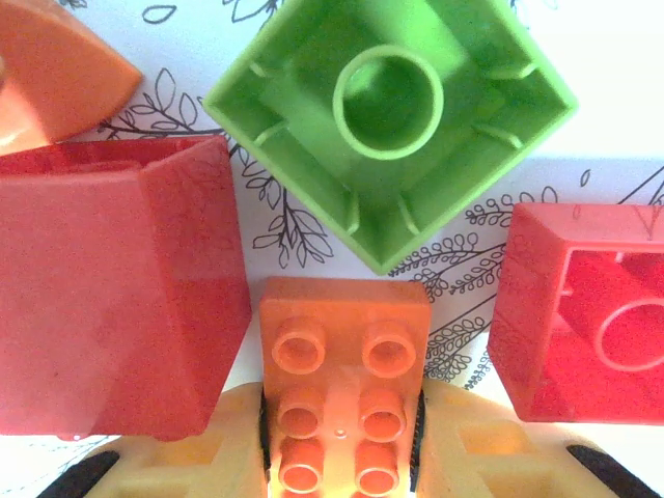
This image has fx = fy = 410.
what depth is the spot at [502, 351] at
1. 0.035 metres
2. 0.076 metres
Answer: 2
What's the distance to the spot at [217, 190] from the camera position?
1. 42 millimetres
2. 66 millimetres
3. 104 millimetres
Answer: 2
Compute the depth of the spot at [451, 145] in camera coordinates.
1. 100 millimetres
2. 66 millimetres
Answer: 2
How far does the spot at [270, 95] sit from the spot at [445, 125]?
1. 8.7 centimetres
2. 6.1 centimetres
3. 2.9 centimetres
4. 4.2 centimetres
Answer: 3
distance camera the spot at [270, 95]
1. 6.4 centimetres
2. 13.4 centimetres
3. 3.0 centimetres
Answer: 1
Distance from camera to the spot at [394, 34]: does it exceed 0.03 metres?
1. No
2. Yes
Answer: 2
